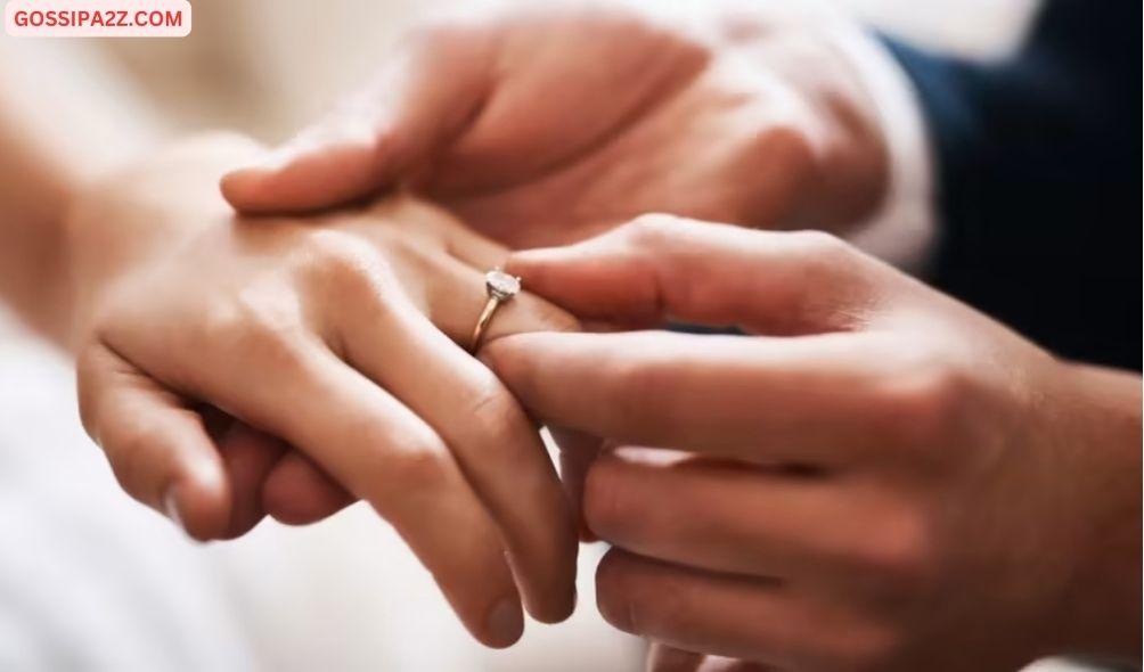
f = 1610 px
(1) Figure out the length of the gold ring band. Answer in cm. A rough figure will do.
Solution: 2 cm.
(2) depth from camera for the gold ring band
Answer in cm. A rough figure will do.
Solution: 36 cm.
